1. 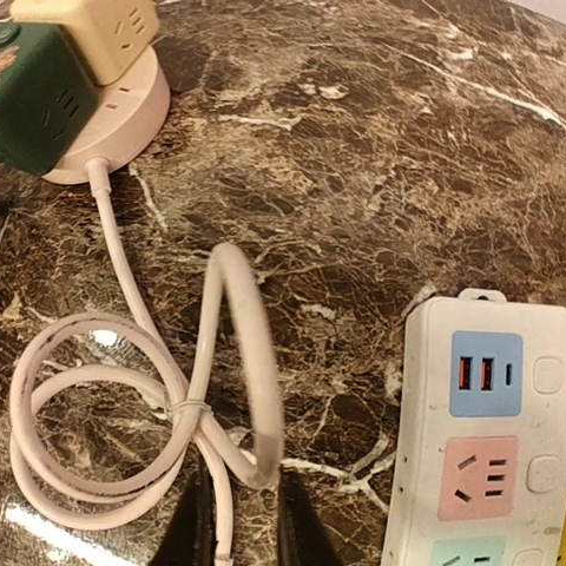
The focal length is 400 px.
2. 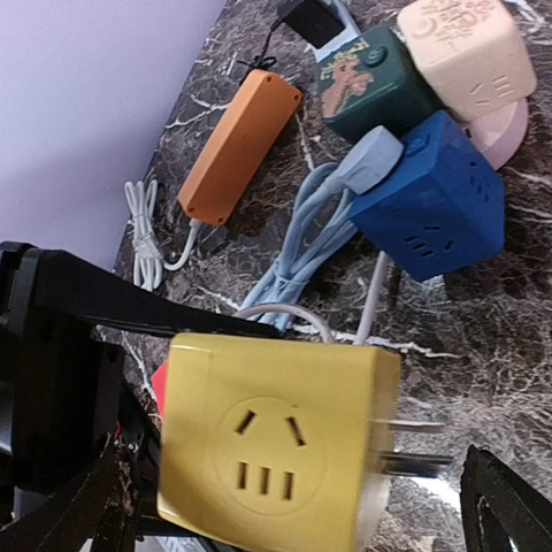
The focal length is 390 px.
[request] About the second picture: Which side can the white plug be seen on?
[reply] Right
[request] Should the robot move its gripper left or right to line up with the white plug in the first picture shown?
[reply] Right
